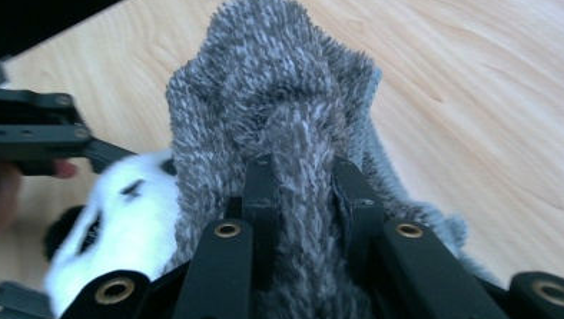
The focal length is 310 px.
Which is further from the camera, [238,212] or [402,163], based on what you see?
[402,163]

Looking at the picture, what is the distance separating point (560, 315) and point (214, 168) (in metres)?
0.091

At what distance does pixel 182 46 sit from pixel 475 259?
29.5 cm

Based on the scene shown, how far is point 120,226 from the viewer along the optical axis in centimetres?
11.7

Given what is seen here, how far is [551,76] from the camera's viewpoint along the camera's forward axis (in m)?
0.225

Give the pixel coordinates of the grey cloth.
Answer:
(287, 120)

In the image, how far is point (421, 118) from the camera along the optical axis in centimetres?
22.8

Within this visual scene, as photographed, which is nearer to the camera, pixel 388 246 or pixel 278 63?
pixel 388 246

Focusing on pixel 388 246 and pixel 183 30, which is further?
pixel 183 30

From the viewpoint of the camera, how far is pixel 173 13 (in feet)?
1.068

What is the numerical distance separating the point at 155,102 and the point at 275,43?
0.197 metres

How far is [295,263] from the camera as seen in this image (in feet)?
0.249

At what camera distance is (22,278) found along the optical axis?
223mm

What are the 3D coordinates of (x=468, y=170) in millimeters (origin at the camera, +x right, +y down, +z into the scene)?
(122, 8, 206)

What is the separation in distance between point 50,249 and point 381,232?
0.172 metres

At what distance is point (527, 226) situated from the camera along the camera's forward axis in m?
0.186

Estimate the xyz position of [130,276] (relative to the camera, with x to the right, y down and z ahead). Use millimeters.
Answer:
(-29, 23, 59)

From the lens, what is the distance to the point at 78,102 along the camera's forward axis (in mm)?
292
